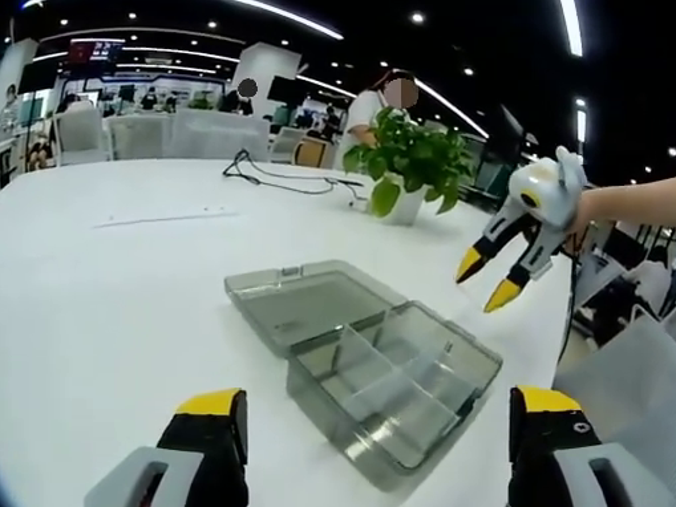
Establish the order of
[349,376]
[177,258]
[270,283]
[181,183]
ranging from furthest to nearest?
[181,183] → [177,258] → [270,283] → [349,376]

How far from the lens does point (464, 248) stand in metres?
0.700

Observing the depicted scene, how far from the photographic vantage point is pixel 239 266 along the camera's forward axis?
0.350 meters

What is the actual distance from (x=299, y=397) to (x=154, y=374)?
0.119 meters

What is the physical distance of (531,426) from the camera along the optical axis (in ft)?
0.201

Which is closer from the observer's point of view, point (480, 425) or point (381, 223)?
point (480, 425)

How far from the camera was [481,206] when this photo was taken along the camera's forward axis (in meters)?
1.883

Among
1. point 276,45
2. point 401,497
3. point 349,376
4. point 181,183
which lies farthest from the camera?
point 276,45

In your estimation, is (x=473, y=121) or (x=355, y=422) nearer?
(x=355, y=422)

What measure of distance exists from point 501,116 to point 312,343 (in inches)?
89.07

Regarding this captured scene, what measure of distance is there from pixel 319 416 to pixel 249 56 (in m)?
5.779

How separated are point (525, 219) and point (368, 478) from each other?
31.1 cm

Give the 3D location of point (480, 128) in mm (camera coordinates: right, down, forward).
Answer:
(2624, -2467, 4483)

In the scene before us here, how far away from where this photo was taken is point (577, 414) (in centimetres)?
5.8

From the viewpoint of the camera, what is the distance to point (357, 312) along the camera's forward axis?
0.896ft

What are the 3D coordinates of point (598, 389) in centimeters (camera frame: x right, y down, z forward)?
(28.7, 15.2, 18.2)

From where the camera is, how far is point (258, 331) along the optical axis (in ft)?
0.697

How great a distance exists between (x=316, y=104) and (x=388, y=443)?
18.974ft

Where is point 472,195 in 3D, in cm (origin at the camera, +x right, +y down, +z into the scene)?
(98.5, -44.6, 188.8)

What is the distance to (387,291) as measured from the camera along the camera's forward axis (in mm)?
310

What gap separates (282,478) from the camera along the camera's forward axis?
0.129 metres

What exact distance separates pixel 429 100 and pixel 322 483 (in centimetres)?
566.9

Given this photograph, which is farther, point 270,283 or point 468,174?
point 468,174
